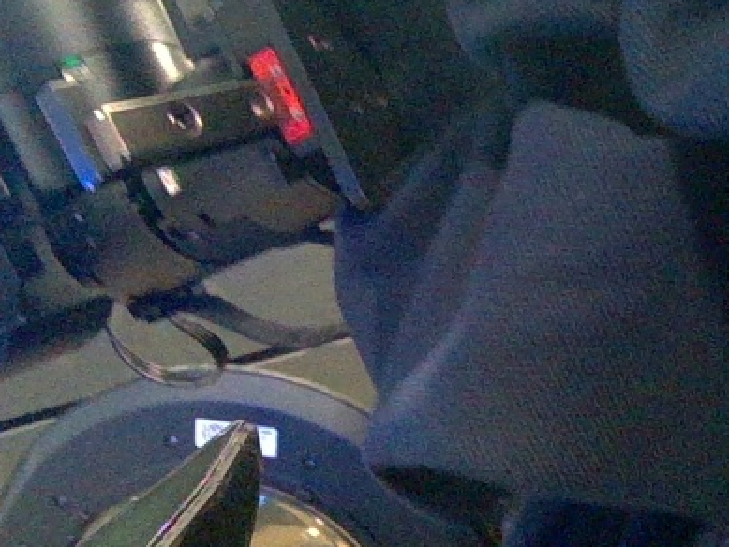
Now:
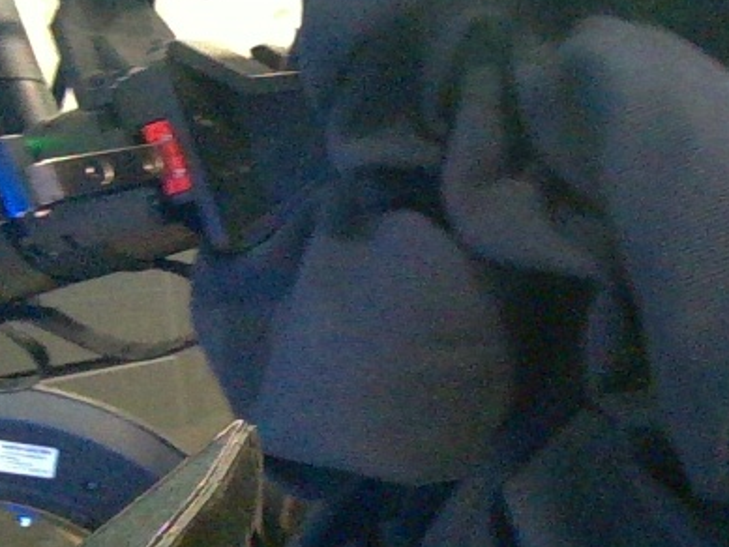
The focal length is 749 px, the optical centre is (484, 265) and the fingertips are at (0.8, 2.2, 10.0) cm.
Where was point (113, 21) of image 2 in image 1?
out of view
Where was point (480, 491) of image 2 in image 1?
out of view
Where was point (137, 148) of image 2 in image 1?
[238, 87]
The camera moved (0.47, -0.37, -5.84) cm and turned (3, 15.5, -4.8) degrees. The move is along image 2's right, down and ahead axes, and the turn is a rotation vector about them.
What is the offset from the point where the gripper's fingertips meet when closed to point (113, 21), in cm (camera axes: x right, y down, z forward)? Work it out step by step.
In image 1: out of view, so can't triangulate
Depth ~ 22.4 cm
Right of the camera = (x - centre x) * depth / focal length = (113 - 484) * 22.4 / 749 = -11.1 cm
Down from the camera = (y - centre y) * depth / focal length = (21 - 265) * 22.4 / 749 = -7.3 cm
Offset = (right, down, depth) - fingertips = (-11.1, -7.3, 22.4) - (0.8, 2.2, 10.0) = (-11.9, -9.5, 12.4) cm
Between the fingers? no
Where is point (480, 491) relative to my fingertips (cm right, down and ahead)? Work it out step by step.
In image 1: out of view, so can't triangulate
Depth ~ 18.0 cm
Right of the camera = (x - centre x) * depth / focal length = (480 - 484) * 18.0 / 749 = -0.1 cm
Down from the camera = (y - centre y) * depth / focal length = (491 - 265) * 18.0 / 749 = 5.4 cm
Offset = (right, down, depth) - fingertips = (-0.1, 5.4, 18.0) - (0.8, 2.2, 10.0) = (-0.9, 3.2, 8.0) cm
Between the fingers? no
